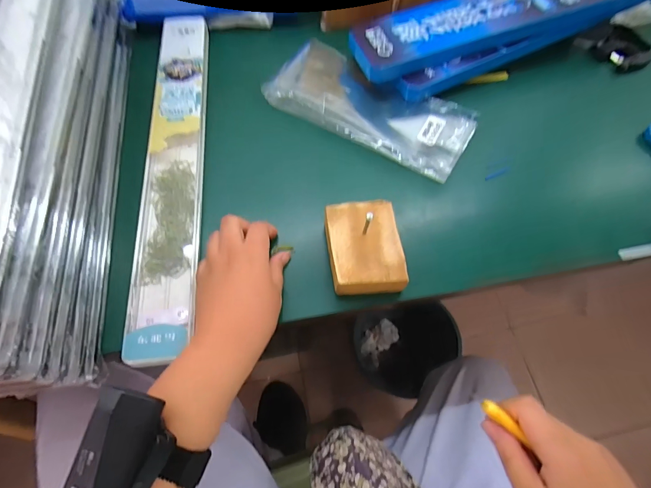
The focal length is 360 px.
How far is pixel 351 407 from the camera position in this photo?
91.5 centimetres

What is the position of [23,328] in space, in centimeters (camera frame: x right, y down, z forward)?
(-20.4, 5.7, 24.6)

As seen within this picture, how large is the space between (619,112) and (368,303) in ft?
1.456

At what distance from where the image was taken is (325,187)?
1.479ft

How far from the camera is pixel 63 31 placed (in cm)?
35.7

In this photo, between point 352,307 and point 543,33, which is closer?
point 352,307

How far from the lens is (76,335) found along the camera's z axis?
0.297 metres

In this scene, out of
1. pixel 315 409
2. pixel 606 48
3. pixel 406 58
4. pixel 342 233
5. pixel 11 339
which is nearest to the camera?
pixel 11 339

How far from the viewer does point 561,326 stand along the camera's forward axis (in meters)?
1.158

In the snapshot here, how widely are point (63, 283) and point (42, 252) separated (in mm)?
30

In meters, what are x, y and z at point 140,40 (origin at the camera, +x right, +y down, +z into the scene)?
(-0.258, -0.283, 0.508)

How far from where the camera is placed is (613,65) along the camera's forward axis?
518mm

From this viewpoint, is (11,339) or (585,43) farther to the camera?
(585,43)

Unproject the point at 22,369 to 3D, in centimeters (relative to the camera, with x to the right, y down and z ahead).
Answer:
(-20.0, 8.3, 24.0)

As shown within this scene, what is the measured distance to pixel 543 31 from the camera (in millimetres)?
472

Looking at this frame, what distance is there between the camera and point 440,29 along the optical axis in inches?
18.18

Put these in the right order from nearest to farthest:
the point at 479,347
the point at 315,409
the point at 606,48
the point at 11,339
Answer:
the point at 11,339 → the point at 606,48 → the point at 315,409 → the point at 479,347

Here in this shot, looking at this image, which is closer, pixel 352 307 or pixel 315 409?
pixel 352 307

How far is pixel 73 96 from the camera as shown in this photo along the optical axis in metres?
0.342

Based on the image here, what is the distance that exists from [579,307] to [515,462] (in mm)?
1056

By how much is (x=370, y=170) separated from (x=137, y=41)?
1.214 feet

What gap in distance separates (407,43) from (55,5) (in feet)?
1.255

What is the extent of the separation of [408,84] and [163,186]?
1.052 feet
